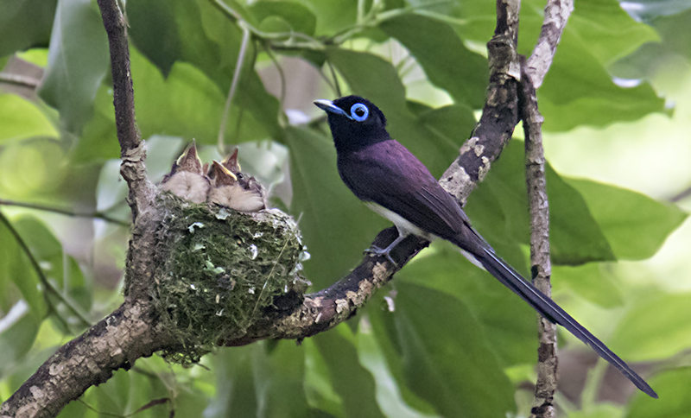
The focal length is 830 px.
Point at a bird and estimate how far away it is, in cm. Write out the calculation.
Position in the image: (427, 207)
Edge pixels: (316, 104), (656, 396)
Apparent size = √((656 - 316)² + (396 - 104)²) = 448 px
True size ≈ 24.8 cm
Depth = focal length · true size / apparent size = 830 · 24.8 / 448 = 45.9 cm
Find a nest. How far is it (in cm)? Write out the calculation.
Position in the image: (223, 273)
Edge pixels: (164, 325), (288, 216)
Apparent size = √((288 - 164)² + (325 - 216)²) = 165 px
True size ≈ 7.8 cm
Depth = focal length · true size / apparent size = 830 · 7.8 / 165 = 39.2 cm
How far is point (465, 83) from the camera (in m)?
0.530
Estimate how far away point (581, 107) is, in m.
0.571
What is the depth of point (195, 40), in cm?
50.5
